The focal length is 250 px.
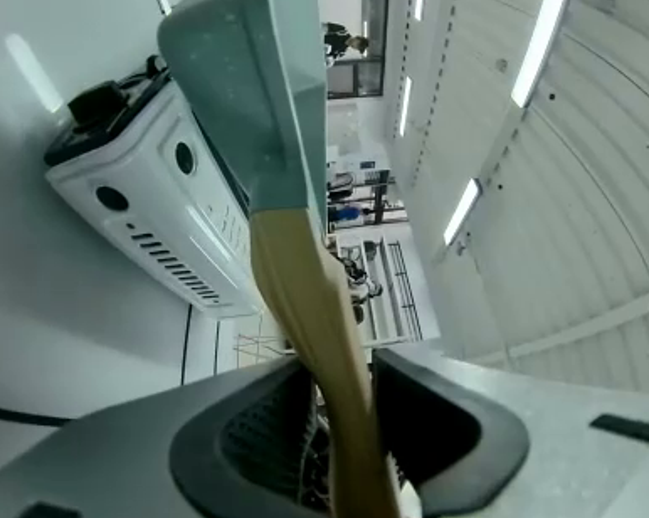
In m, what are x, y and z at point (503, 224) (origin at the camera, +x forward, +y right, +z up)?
(2.483, 2.040, 0.363)

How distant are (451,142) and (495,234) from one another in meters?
1.585

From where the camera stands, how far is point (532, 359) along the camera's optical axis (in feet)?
6.792

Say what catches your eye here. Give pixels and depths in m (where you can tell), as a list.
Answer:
- stove (153, 202): 0.146 m
- handle (323, 347): 0.087 m
- pan (251, 59)

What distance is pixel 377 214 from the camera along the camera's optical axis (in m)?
4.522

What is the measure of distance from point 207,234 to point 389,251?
4375mm

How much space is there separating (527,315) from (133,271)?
314.7 centimetres

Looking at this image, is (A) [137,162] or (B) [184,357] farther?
(B) [184,357]

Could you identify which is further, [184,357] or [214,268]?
[184,357]

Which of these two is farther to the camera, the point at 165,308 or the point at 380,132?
the point at 380,132

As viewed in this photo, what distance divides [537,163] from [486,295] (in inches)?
72.11

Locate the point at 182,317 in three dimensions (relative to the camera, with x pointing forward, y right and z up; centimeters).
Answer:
(28.8, -17.1, -7.2)

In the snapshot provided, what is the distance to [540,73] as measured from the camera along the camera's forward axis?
1137 millimetres

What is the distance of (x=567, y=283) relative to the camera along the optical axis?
5.465 ft

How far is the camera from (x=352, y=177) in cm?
451.1

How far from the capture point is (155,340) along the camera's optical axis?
234 millimetres

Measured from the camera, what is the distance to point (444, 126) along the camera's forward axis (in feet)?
10.959

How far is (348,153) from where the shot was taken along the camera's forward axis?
444.7cm
